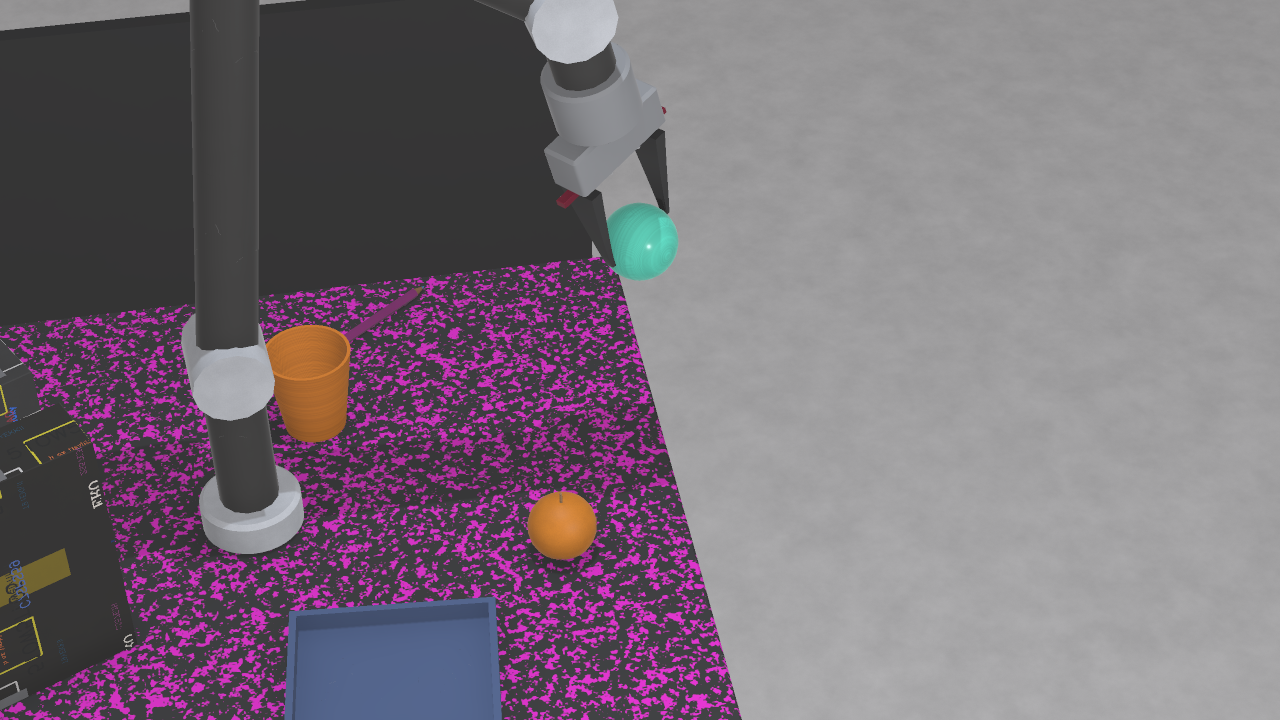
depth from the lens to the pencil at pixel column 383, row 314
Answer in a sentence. Measured from the camera, the pencil at pixel column 383, row 314 is 7.3 feet away.
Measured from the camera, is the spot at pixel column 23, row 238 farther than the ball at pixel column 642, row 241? yes
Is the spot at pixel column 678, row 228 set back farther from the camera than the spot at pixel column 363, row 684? yes
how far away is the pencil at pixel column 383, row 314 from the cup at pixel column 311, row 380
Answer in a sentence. Taking depth into account, the cup at pixel column 311, row 380 and the pencil at pixel column 383, row 314 are 0.7 feet apart.
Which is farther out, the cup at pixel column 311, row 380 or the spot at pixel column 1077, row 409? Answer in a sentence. In terms of distance to the camera, between the cup at pixel column 311, row 380 and the spot at pixel column 1077, row 409 the larger belongs to the spot at pixel column 1077, row 409.
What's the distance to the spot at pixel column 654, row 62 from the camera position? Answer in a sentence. The camera sees the spot at pixel column 654, row 62 at a depth of 12.9 feet.
